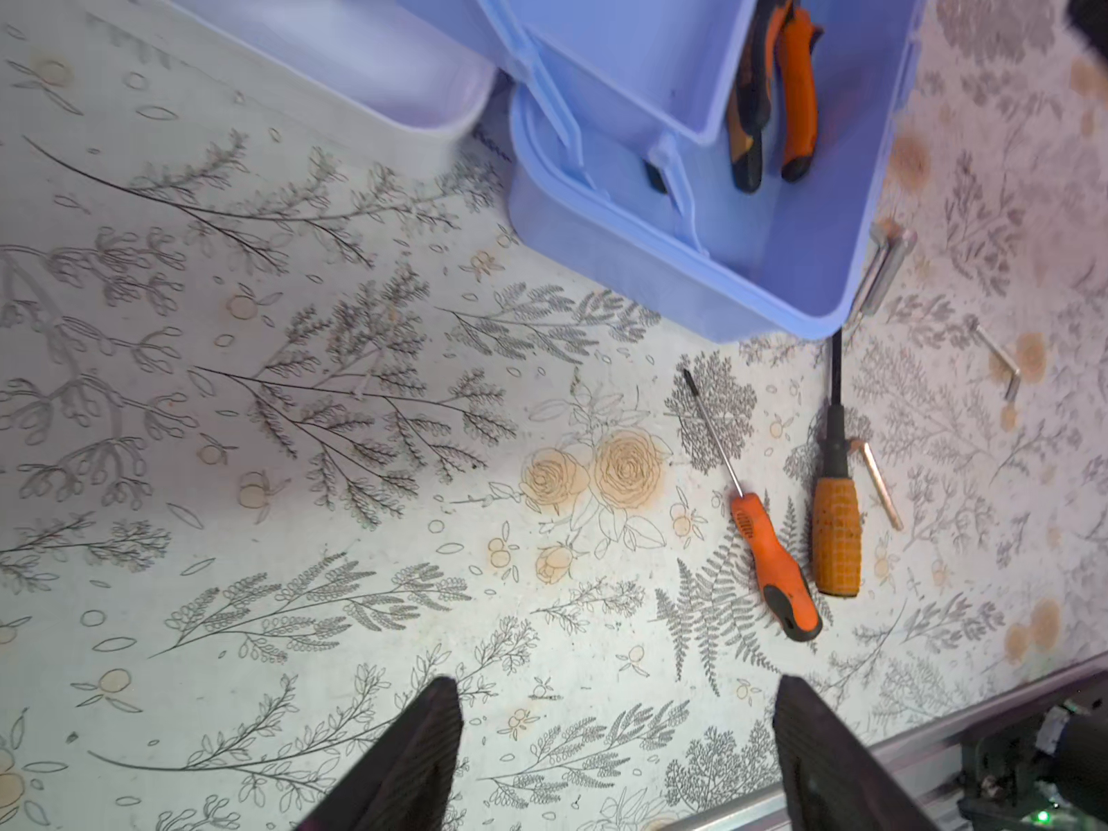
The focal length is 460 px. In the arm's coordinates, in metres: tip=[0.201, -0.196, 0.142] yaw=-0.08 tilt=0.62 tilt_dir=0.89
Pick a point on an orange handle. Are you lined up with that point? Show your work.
Orange handle: pixel (798, 39)
Spot straight below the gripper: (505, 561)
Error right in the image ~ 0.153 m
Error up in the image ~ 0.263 m
Image right, in the arm's axes = (cos(yaw), sin(yaw)) = (cos(-0.08), sin(-0.08)) = (0.997, -0.080)
Image up, in the arm's axes = (-sin(yaw), cos(yaw)) = (0.080, 0.997)
Move = error right * image right + error up * image up = 0.153 * (0.997, -0.080) + 0.263 * (0.080, 0.997) = (0.174, 0.250) m
Target = tip + move = (0.201, -0.196) + (0.174, 0.250) = (0.375, 0.054) m
Distance to move = sqrt(0.174**2 + 0.250**2) = 0.305 m
Lined up (within 0.02 m)? 0.305 >= 0.02, so no
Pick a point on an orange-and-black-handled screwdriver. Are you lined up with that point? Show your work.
Orange-and-black-handled screwdriver: pixel (780, 575)
Spot straight below the gripper: (505, 561)
Error right in the image ~ 0.145 m
Error up in the image ~ -0.015 m
Image right, in the arm's axes = (cos(yaw), sin(yaw)) = (cos(-0.08), sin(-0.08)) = (0.997, -0.080)
Image up, in the arm's axes = (-sin(yaw), cos(yaw)) = (0.080, 0.997)
Move = error right * image right + error up * image up = 0.145 * (0.997, -0.080) + (-0.015) * (0.080, 0.997) = (0.143, -0.027) m
Target = tip + move = (0.201, -0.196) + (0.143, -0.027) = (0.344, -0.223) m
Distance to move = sqrt(0.143**2 + (-0.027)**2) = 0.146 m
Lined up (within 0.02 m)? 0.146 >= 0.02, so no
